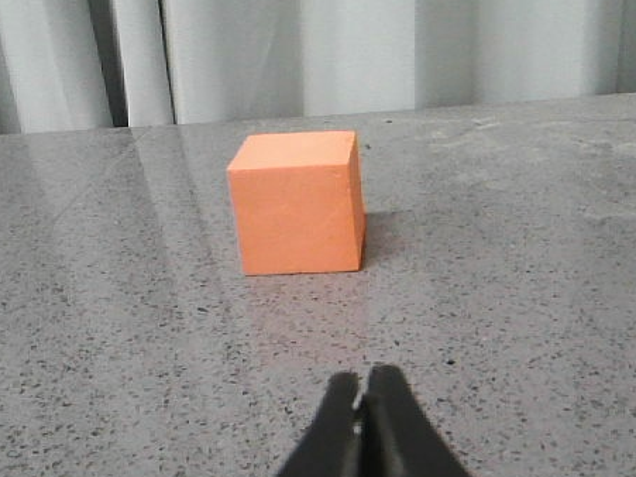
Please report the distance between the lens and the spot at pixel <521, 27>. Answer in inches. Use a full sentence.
The estimated depth of the spot at pixel <521, 27> from the camera is 24.8 inches.
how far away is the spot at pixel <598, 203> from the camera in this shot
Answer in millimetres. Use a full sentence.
From the lens, the spot at pixel <598, 203> is about 412 millimetres away.
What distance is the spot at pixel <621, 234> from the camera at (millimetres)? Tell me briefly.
The depth of the spot at pixel <621, 234> is 372 millimetres.
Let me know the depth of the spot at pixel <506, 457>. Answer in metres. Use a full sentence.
Along the camera's viewing axis, the spot at pixel <506, 457> is 0.230 metres out.
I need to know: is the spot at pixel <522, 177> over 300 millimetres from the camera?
Yep
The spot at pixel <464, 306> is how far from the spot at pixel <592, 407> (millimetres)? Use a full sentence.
Measured in 3D, the distance from the spot at pixel <592, 407> to the spot at pixel <464, 306> is 83 millimetres.
